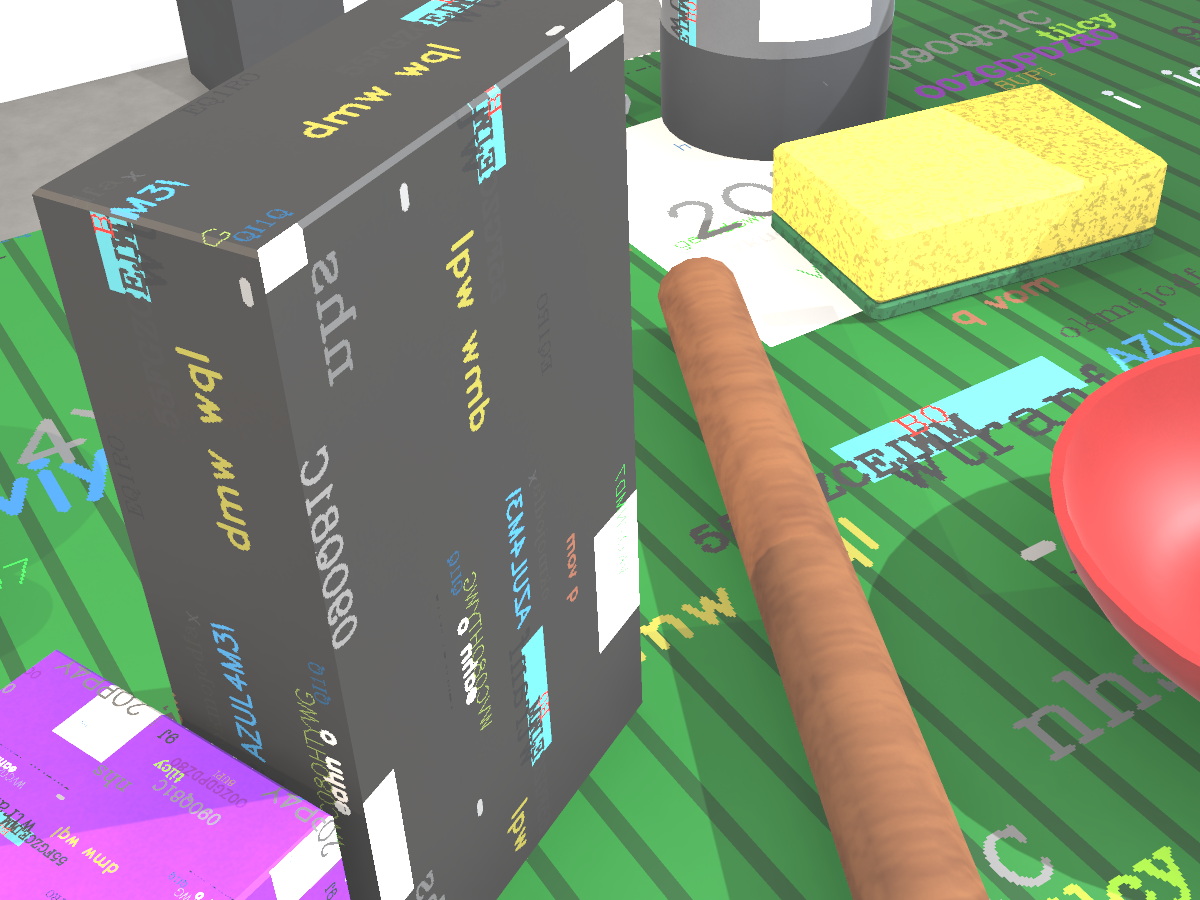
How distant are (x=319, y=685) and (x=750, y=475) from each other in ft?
0.561

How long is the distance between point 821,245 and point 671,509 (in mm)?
132

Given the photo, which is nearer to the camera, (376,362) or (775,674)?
(376,362)

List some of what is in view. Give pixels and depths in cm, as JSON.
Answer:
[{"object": "sponge", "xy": [963, 198], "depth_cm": 49.1}]

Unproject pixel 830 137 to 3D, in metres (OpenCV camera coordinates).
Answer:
(0.077, -0.105, 0.528)

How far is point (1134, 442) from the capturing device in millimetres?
401

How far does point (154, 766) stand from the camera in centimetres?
26.4

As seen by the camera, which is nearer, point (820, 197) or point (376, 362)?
point (376, 362)

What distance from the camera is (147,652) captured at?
0.386 m

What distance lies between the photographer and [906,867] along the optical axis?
0.972ft

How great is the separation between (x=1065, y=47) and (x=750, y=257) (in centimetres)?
22.0

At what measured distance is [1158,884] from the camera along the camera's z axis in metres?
0.321

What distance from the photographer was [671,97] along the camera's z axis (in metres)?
0.598

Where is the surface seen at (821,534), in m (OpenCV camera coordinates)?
(0.053, 0.020, 0.375)

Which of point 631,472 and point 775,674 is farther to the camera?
point 775,674

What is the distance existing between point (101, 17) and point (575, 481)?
113.33 inches

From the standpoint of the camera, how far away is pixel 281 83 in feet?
0.793

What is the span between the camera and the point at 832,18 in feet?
1.819
